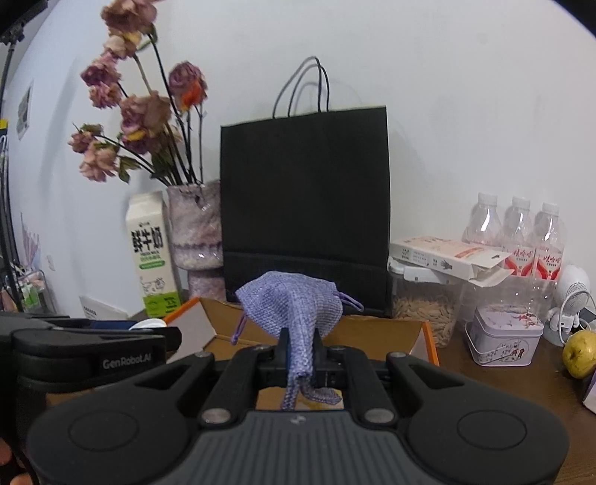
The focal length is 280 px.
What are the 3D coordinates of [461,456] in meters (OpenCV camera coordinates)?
(0.031, 0.036, 0.037)

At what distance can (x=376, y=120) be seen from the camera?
0.940 ft

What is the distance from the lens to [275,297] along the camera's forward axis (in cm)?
15.9

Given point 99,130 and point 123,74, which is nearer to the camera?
point 99,130

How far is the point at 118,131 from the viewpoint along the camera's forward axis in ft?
1.964

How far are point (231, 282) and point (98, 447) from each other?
1.385 feet

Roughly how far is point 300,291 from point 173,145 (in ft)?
1.288

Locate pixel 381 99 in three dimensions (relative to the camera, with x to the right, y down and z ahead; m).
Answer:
(0.134, -0.277, 0.376)

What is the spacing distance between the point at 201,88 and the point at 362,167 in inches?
8.61

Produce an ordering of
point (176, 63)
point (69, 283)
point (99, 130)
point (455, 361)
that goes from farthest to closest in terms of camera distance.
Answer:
point (69, 283)
point (176, 63)
point (99, 130)
point (455, 361)

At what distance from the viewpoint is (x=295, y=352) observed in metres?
0.102

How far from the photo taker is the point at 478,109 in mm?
319

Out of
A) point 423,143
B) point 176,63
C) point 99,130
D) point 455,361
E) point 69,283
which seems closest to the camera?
point 455,361

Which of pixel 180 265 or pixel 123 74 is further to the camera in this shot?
pixel 123 74

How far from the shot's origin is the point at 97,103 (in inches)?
13.64

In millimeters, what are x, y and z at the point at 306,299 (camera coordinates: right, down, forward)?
(4, 15, 139)

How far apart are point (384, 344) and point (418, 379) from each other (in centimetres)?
28.7

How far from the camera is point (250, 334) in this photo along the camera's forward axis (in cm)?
40.2

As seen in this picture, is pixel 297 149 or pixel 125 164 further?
pixel 125 164

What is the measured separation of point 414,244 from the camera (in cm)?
35.9

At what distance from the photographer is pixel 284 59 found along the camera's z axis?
1.316ft

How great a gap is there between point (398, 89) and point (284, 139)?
0.214 metres

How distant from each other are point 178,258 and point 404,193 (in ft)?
1.318
